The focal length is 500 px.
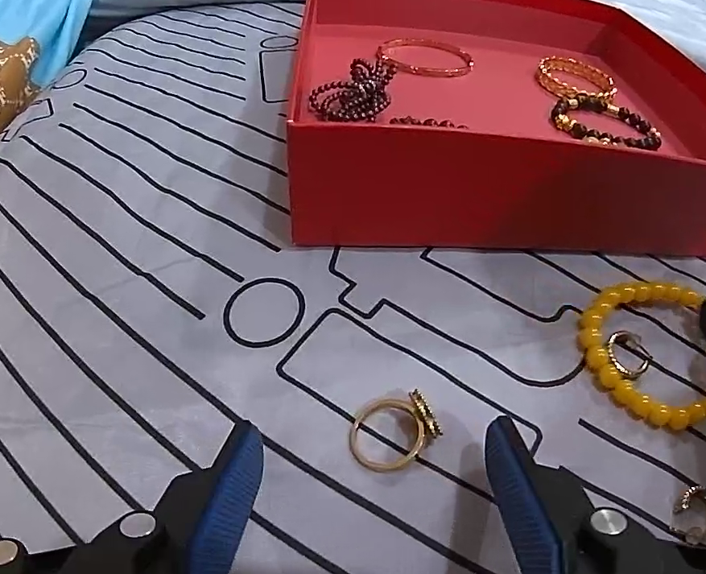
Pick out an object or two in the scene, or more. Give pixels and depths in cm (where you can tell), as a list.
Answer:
- yellow bead bracelet (652, 354)
- red tray (531, 210): 16.1 cm
- gold ring (390, 439)

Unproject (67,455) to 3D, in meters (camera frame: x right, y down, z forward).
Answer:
(-0.080, 0.046, 0.116)

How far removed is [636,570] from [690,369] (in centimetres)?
11.8

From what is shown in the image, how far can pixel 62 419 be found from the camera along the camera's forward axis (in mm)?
123

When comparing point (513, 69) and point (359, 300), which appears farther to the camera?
point (513, 69)

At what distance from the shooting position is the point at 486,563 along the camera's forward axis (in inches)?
4.20

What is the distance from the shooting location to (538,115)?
0.252 m

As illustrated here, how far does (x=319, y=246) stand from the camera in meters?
0.174

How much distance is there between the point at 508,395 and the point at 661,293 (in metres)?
0.081

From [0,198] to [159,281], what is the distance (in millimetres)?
107

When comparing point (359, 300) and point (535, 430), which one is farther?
point (359, 300)

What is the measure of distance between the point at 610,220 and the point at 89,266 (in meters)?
0.191

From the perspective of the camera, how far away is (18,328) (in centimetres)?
14.1

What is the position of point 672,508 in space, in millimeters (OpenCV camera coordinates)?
(95, 66, 114)

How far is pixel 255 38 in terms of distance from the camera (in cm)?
30.8

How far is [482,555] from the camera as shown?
0.108 metres

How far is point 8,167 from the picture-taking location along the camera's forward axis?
0.650 ft

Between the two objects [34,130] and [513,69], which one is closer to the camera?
[34,130]
